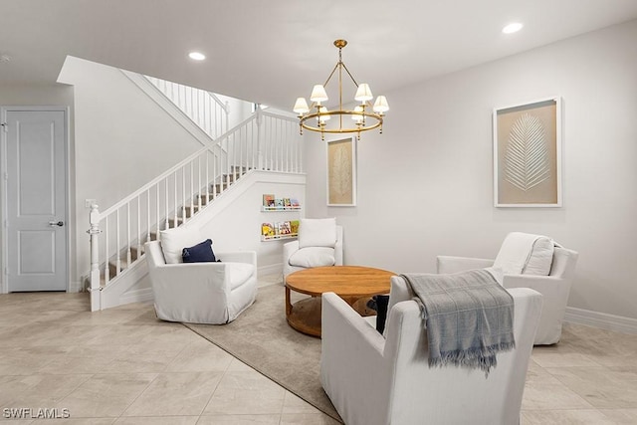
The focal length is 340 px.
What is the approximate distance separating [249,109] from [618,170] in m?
6.18

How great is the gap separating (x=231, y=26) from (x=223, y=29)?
10 centimetres

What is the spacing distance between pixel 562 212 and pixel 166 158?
5254mm

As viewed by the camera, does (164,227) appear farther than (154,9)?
Yes

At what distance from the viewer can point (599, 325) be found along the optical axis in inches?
124

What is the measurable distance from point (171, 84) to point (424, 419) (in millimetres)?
5773

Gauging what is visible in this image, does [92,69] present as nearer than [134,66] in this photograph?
No

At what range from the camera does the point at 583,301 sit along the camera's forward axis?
3.26 m

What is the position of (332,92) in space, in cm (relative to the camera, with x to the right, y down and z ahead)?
(21, -174, 493)

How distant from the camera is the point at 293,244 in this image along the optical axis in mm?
4891

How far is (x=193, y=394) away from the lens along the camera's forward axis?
2059 millimetres

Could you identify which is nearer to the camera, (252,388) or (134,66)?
(252,388)

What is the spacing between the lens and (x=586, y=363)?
7.97 feet

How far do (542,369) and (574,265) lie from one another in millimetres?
894

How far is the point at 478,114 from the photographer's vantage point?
394cm

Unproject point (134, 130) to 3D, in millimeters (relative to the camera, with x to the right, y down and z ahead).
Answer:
(-2692, -1197, 5008)

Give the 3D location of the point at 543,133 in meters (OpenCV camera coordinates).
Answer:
(2.28, -0.79, 3.45)

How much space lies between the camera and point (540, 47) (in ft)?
11.4

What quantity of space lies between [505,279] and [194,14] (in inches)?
130

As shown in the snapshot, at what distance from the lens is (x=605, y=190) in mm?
3123

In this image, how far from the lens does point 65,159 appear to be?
4.50 m

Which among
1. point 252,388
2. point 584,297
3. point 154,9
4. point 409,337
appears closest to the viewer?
point 409,337

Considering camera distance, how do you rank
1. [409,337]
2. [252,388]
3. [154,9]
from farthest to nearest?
[154,9] → [252,388] → [409,337]
